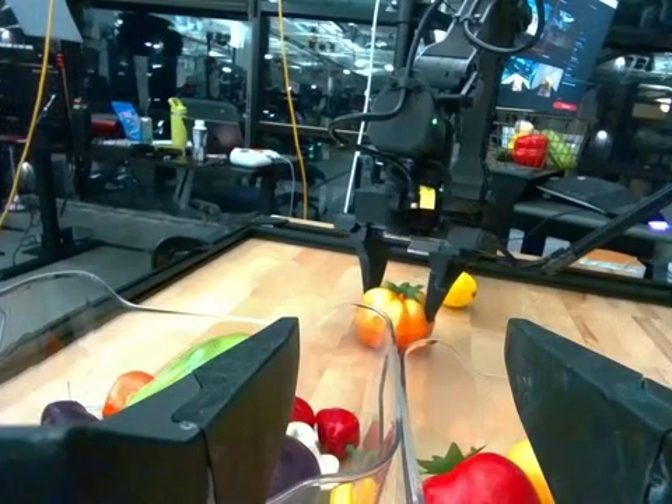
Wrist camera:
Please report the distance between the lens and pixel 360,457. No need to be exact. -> roughly 13 in
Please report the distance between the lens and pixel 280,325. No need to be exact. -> roughly 4 in
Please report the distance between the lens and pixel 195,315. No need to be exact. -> roughly 20 in
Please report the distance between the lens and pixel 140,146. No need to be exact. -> roughly 91 in
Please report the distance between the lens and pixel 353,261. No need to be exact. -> roughly 29 in
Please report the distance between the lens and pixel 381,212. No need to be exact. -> roughly 18 in
